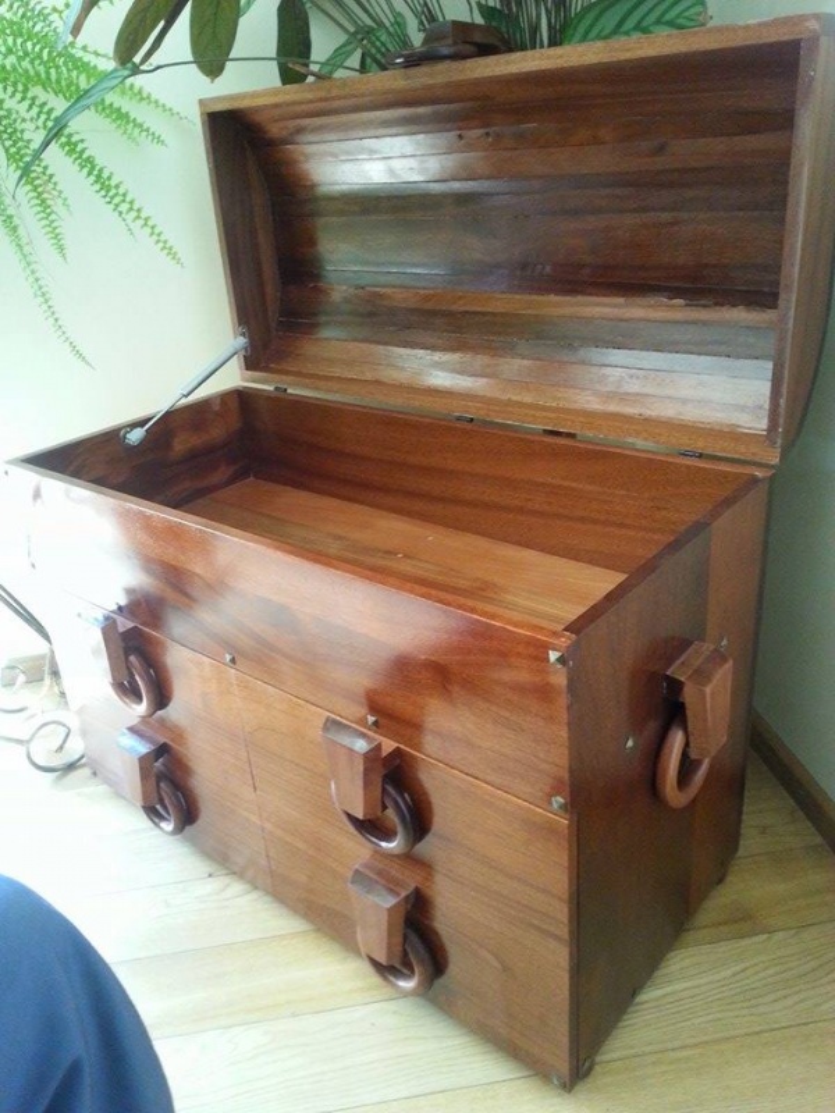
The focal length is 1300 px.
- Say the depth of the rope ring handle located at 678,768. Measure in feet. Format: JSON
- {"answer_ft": 4.2}
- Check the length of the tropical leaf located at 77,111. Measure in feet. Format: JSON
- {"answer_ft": 0.6}
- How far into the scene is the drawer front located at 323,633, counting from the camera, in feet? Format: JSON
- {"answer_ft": 4.1}
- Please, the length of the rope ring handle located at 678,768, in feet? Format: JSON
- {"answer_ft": 0.3}
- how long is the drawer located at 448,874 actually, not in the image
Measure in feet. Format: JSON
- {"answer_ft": 1.4}
